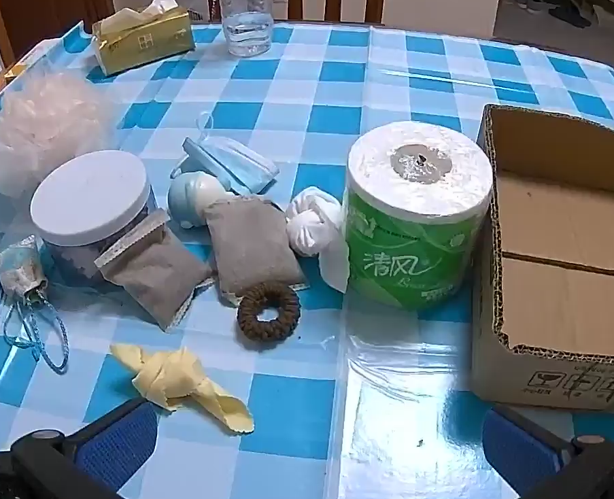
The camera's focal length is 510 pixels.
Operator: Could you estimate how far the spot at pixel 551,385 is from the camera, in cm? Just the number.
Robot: 27.5
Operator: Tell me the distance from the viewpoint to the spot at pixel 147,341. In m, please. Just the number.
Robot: 0.347
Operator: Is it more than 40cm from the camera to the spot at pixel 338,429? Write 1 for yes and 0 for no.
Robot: 0
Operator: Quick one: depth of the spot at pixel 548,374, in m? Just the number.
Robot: 0.266
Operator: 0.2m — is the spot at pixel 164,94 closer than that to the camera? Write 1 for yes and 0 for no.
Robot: 0
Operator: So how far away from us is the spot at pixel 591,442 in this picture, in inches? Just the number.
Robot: 3.5
